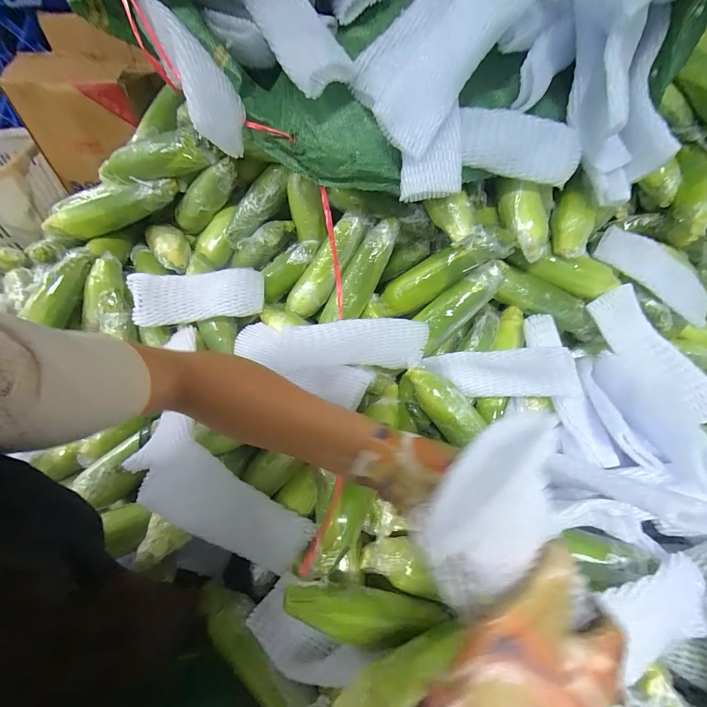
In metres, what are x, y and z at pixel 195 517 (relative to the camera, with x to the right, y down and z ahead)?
(-0.165, 0.172, 0.343)

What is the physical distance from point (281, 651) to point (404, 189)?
53.2 centimetres

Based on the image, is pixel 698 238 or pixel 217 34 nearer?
pixel 217 34

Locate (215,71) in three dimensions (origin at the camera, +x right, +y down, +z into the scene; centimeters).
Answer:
(-13.5, -27.6, 32.1)

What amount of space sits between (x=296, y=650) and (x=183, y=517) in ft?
0.64

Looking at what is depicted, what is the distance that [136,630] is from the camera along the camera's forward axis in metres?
0.43

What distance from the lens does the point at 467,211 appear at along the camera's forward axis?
0.45 m

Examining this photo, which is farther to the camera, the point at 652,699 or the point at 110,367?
the point at 652,699

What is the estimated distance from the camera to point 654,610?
29.4 centimetres

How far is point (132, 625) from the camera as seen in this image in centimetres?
43.1

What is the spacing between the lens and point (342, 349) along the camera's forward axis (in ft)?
1.37

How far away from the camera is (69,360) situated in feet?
0.73

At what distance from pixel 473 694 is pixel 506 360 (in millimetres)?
322

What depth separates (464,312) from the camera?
474 millimetres

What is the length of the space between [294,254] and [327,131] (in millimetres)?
174

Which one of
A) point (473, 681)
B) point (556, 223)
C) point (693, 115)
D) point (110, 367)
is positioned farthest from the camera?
point (693, 115)

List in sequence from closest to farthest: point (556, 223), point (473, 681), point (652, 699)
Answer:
1. point (473, 681)
2. point (652, 699)
3. point (556, 223)

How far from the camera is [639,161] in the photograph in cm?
45.3

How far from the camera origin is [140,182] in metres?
0.51

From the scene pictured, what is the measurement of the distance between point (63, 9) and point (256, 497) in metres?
1.11

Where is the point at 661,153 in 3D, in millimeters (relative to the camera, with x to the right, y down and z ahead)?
(405, -264, 433)

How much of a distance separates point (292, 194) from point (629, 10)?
1.407 feet
